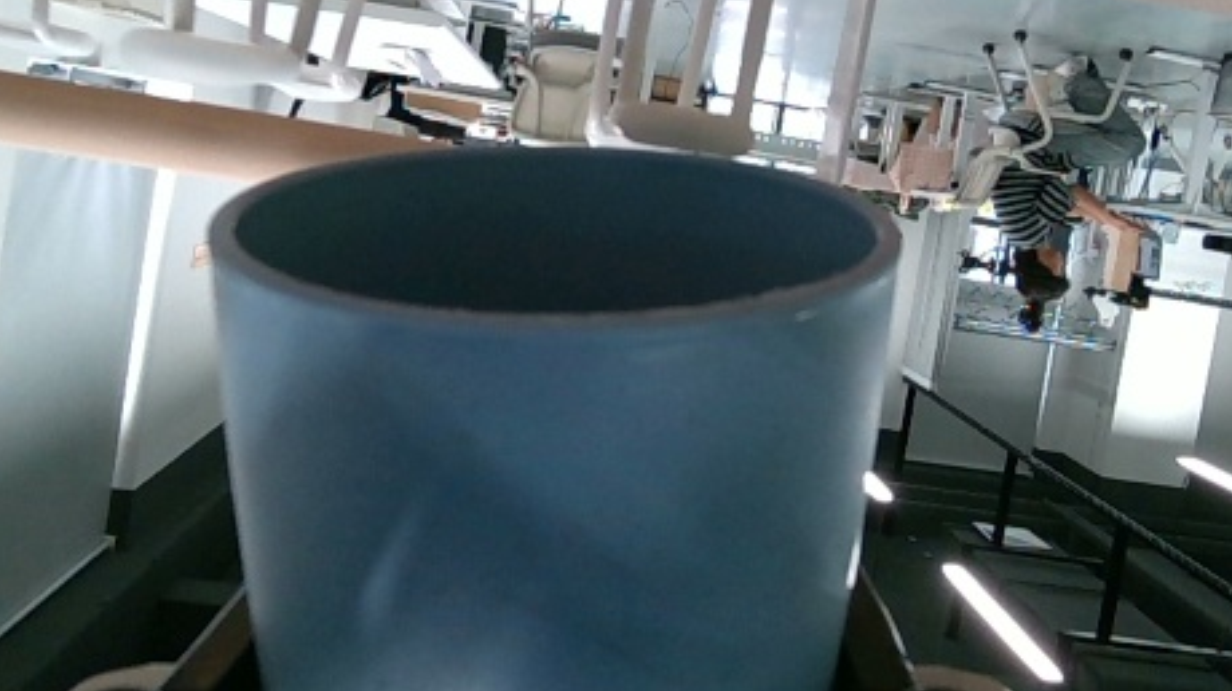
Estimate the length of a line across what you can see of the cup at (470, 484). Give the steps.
Real size ≈ 6.5 cm
Edges: (234, 484), (861, 484)
Size in the image = 861 - 234 = 627 px
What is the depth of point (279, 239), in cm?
12.0
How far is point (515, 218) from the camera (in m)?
0.143
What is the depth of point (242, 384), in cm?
10.1
